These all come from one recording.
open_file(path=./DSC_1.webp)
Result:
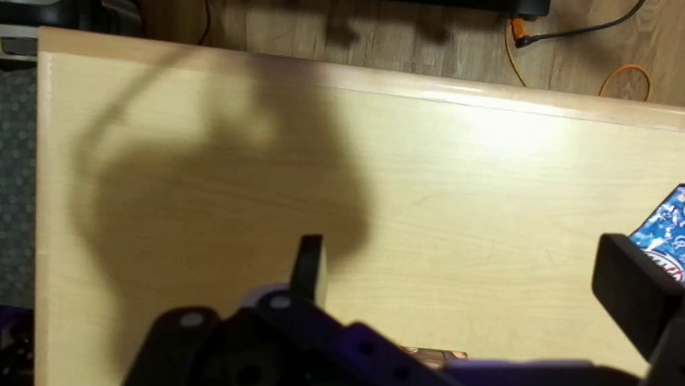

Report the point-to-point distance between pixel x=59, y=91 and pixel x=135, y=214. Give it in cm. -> Roughly 14.8 centimeters.
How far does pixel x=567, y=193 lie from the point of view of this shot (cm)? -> Roughly 50.3 centimeters.
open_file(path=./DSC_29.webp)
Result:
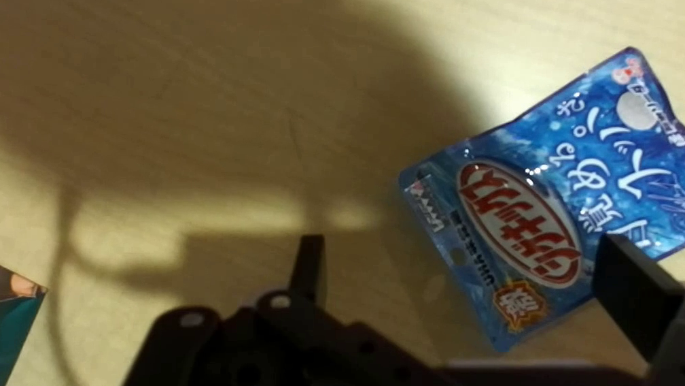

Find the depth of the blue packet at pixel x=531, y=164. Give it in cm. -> Roughly 21.6 centimeters.
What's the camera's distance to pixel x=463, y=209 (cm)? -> Roughly 22.2 centimeters.
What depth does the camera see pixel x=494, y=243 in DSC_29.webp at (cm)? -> Roughly 22.0 centimeters.
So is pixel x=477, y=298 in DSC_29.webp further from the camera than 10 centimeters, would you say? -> Yes.
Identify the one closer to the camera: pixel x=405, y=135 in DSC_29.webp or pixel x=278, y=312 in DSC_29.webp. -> Pixel x=278, y=312 in DSC_29.webp.
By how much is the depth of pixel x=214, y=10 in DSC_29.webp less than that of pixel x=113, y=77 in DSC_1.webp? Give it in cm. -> 28.6 centimeters.
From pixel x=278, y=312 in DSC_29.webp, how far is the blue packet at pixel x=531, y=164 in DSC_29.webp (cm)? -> Roughly 14.8 centimeters.
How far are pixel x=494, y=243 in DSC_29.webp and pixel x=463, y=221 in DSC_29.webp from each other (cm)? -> Roughly 1.7 centimeters.
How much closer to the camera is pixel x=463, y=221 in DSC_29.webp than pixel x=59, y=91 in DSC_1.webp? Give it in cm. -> 31.9 centimeters.
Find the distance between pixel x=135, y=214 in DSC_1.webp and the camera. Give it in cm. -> Roughly 55.2 centimeters.
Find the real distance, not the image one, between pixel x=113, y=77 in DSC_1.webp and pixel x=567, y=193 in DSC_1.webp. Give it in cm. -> Roughly 48.4 centimeters.
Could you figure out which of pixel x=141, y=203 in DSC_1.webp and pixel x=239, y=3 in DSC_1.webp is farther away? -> Pixel x=239, y=3 in DSC_1.webp.
